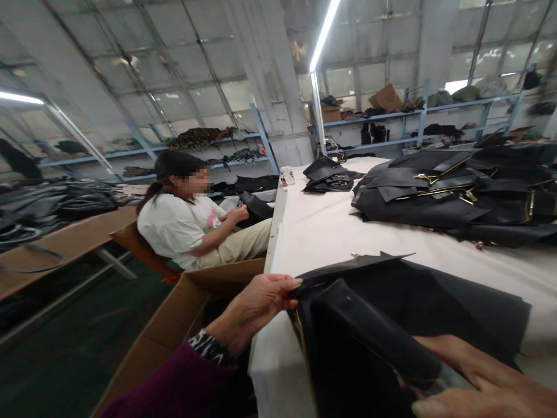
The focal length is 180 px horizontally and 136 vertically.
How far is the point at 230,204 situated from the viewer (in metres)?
2.048

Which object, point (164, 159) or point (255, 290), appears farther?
point (164, 159)

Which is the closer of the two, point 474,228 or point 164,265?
point 474,228

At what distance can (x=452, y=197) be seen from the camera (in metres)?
0.432

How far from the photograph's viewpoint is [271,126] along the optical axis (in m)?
3.442

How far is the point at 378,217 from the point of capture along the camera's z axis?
57.1cm

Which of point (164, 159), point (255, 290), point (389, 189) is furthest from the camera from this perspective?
point (164, 159)

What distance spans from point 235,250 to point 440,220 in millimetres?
852

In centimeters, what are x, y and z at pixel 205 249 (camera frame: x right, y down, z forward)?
(-32.7, 25.0, 91.0)

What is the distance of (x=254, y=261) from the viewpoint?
2.796ft

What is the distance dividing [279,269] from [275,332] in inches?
6.87

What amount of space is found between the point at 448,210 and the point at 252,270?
2.692ft

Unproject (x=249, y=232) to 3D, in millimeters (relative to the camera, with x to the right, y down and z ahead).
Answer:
(-131, 153, 906)

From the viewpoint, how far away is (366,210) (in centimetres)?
60.3

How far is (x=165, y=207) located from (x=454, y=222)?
3.394ft

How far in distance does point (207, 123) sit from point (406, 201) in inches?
175.89

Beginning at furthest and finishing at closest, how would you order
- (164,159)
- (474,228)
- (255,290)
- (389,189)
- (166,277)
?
(166,277), (164,159), (389,189), (474,228), (255,290)

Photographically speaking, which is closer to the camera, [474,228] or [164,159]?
[474,228]

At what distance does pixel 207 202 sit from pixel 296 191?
533 millimetres

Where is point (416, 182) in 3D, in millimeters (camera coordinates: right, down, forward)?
(461, -118, 529)

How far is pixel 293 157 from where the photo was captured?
11.846 ft

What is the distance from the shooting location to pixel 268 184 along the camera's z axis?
220.4 centimetres

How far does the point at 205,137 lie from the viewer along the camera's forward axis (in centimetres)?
364.2
